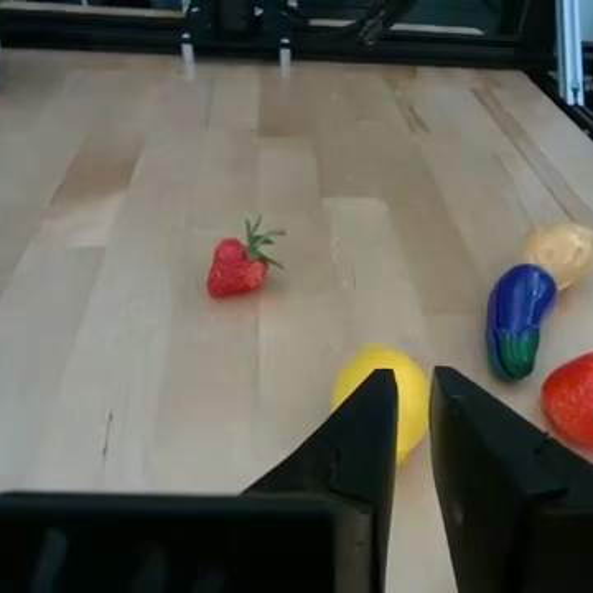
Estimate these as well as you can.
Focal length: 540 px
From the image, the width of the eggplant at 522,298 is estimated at 2.8 centimeters.
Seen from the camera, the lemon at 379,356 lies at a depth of 23.4 centimeters.
